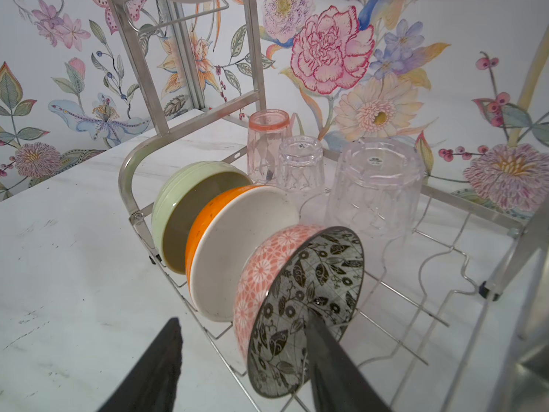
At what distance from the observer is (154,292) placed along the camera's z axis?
304 millimetres

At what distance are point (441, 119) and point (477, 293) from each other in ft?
0.74

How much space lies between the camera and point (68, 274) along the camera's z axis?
0.33m

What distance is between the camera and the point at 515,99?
33.2 centimetres

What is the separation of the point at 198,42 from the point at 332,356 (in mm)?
760

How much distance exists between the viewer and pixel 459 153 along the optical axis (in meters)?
0.40

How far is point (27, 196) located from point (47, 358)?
39.2 cm

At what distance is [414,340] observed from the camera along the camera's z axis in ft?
0.86

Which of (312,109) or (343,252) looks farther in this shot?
(312,109)

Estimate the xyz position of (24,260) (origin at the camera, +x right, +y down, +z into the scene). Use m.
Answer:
(-0.393, 0.082, 0.347)

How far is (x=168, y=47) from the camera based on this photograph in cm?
64.4

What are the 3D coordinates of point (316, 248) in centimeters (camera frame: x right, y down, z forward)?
(3.4, 3.3, 22.2)

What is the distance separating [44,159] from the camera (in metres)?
0.53

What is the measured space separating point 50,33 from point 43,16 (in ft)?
0.09

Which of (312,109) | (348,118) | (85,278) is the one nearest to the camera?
(85,278)

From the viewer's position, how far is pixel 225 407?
0.23m

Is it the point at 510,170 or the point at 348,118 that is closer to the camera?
the point at 510,170

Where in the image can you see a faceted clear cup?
(376, 185)
